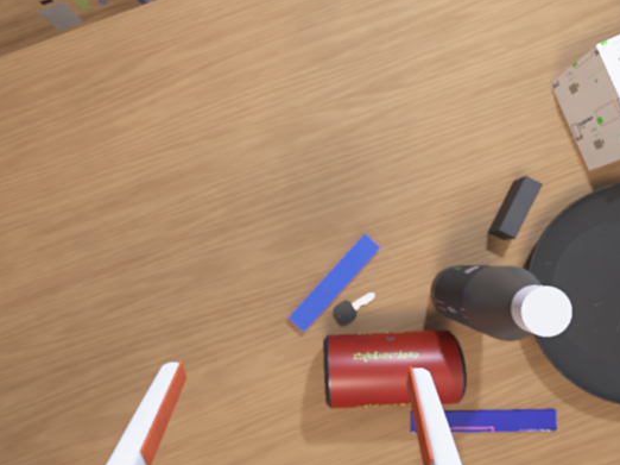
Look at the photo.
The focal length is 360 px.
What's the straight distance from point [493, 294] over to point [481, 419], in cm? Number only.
18.5
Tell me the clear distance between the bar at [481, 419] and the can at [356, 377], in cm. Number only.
2.9
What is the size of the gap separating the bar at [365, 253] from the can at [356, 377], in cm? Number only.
2.2
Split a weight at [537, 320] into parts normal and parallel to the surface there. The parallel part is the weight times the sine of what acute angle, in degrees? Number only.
0
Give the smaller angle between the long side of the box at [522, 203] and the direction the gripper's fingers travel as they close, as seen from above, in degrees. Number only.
64
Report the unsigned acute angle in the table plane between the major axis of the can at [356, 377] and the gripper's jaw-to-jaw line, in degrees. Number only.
4
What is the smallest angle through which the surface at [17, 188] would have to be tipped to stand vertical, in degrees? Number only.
90
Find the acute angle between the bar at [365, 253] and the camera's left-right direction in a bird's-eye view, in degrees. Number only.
48
